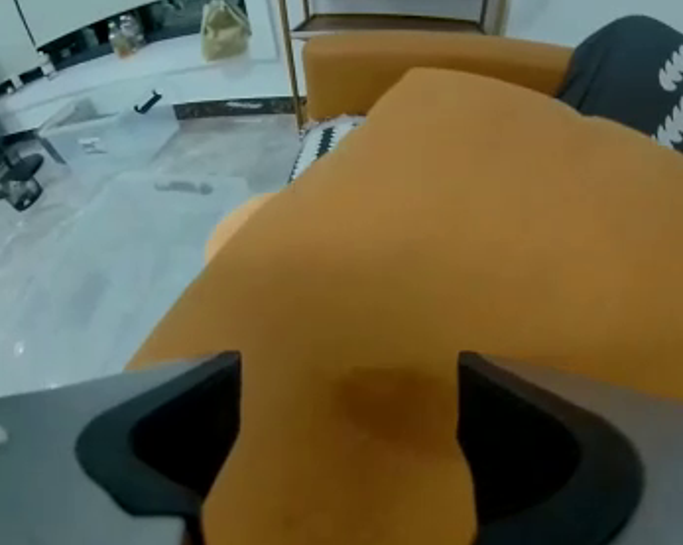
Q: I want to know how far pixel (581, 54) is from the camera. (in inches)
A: The camera is 14.6 inches from pixel (581, 54).
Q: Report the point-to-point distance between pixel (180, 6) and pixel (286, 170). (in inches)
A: Around 52.3 inches.
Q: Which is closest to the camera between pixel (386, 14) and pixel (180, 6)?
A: Going with pixel (386, 14).
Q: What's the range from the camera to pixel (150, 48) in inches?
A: Approximately 45.8 inches.
